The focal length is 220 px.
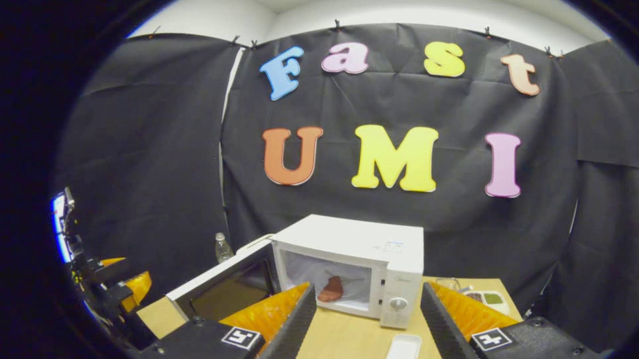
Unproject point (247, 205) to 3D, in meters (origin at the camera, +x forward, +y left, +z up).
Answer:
(1.115, 0.402, -0.150)

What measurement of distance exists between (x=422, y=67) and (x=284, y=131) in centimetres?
72.8

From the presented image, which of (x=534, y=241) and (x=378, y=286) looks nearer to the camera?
(x=378, y=286)

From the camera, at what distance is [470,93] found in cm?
66.6

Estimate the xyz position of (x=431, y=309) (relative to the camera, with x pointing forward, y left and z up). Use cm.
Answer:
(9.4, -6.5, -9.2)

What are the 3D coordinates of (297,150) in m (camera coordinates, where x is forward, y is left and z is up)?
(0.988, 0.108, 0.157)

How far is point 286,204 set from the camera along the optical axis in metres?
1.019

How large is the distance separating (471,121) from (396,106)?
331mm

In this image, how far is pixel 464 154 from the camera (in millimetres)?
694

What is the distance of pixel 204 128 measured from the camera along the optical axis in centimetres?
88.4

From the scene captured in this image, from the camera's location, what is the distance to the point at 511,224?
1.884 ft

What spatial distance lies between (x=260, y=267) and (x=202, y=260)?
594 millimetres

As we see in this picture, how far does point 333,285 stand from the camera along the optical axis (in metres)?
0.603

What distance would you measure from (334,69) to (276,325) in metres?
1.077

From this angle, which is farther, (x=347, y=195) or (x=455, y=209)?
(x=347, y=195)

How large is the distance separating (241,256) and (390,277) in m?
0.377

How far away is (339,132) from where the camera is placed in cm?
92.0

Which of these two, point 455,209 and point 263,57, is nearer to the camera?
point 455,209

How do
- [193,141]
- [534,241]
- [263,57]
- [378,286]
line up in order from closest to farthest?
[378,286]
[534,241]
[193,141]
[263,57]

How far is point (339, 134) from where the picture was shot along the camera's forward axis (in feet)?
3.018

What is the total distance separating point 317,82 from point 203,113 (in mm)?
572

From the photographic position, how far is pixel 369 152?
875mm

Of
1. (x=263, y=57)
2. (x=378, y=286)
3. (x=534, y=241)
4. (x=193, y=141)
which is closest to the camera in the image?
(x=378, y=286)
